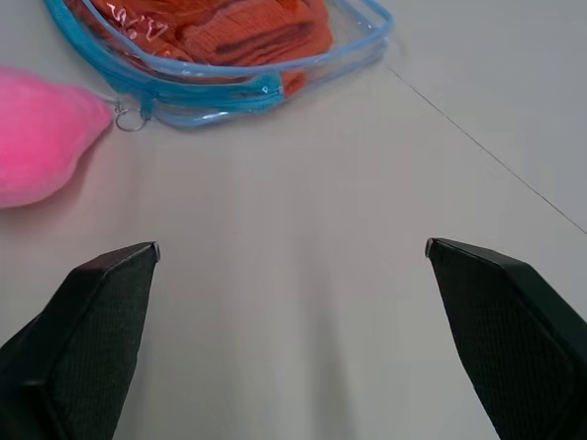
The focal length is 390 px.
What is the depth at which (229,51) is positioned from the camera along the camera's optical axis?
0.243 metres

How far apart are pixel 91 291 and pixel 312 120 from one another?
0.707 feet

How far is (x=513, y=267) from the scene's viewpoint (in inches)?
2.97

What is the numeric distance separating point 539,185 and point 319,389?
20.2cm

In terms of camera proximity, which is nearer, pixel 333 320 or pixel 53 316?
pixel 53 316

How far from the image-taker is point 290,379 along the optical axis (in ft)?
0.562

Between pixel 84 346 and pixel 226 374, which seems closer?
pixel 84 346

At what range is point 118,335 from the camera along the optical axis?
7.4 cm

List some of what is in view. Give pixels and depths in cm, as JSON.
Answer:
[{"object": "pompom", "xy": [23, 132], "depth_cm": 15.7}]

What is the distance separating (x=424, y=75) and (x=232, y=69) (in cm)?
16.8

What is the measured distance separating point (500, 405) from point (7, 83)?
8.26 inches

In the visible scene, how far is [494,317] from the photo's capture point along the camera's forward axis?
0.075m

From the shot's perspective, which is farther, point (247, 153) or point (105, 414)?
point (247, 153)

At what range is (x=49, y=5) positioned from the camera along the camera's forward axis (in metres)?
0.232

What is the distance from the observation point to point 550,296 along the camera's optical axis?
0.069 meters

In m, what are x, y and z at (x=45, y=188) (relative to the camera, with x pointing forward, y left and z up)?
(0.166, 0.110, 0.014)

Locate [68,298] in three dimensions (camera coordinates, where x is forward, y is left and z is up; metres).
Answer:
(0.065, 0.039, -0.013)

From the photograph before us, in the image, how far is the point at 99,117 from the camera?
0.201 meters
